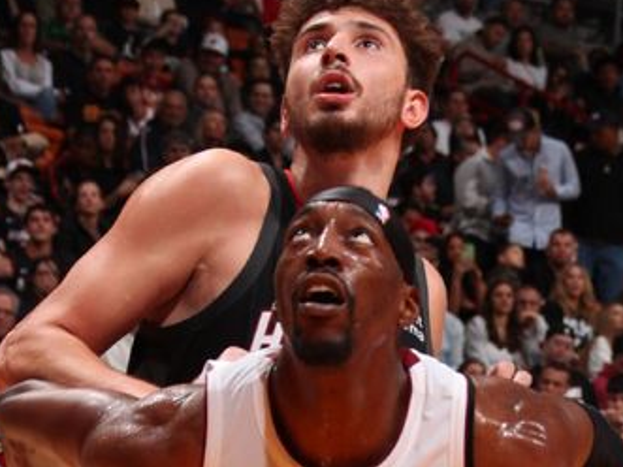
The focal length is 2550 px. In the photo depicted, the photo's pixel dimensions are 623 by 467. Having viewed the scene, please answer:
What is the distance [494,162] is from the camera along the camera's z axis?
16437 millimetres

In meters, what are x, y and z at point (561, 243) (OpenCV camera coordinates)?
(1.54, 0.06, 15.71)

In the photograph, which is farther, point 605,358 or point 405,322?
point 605,358

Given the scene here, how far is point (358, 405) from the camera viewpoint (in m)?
3.52

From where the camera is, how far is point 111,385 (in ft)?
12.8

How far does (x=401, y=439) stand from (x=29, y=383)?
2.00 ft

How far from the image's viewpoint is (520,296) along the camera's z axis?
1467cm

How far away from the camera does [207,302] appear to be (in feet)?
14.1

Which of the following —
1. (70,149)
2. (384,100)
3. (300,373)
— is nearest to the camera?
(300,373)

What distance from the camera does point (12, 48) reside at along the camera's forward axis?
51.7 ft

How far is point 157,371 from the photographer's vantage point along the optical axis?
438 centimetres

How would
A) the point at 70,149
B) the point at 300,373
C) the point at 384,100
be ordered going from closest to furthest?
the point at 300,373, the point at 384,100, the point at 70,149

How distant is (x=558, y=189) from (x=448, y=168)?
72 centimetres

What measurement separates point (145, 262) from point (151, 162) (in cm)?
1066

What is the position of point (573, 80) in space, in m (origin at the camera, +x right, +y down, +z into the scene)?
(1.96, -1.15, 19.10)

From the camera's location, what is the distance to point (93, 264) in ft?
13.9

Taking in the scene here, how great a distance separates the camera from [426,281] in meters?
4.40

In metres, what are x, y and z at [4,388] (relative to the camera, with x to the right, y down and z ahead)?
(-0.48, 0.24, 4.01)

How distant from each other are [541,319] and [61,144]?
3.04 metres

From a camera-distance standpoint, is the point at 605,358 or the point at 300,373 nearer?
the point at 300,373

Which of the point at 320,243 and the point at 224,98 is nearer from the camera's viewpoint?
the point at 320,243

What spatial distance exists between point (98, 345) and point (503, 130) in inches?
502

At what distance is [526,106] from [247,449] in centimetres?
1503
